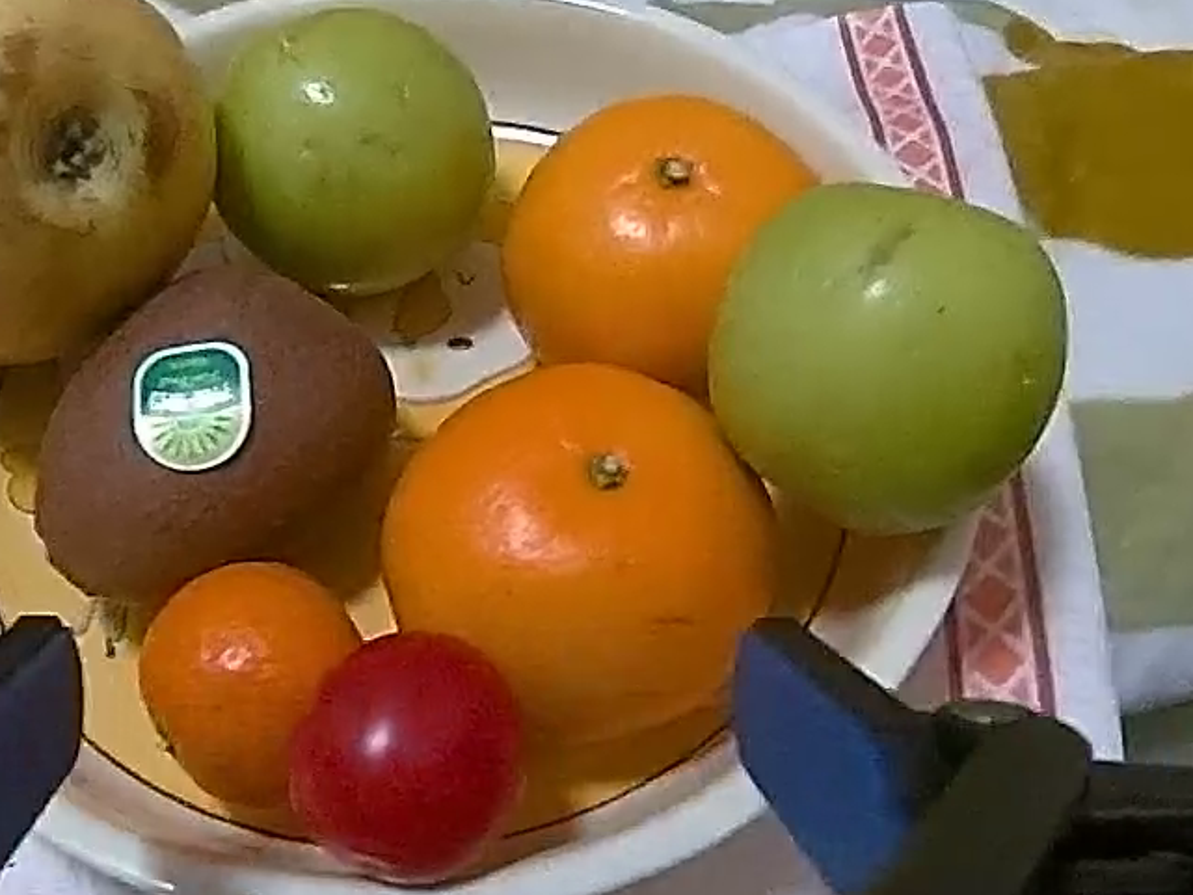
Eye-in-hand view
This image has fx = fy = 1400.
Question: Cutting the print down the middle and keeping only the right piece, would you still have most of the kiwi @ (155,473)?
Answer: no

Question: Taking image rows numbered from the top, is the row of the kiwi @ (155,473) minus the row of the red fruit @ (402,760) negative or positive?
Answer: negative

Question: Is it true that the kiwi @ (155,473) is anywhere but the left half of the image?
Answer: no

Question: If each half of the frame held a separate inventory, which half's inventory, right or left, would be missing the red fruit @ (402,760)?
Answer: right

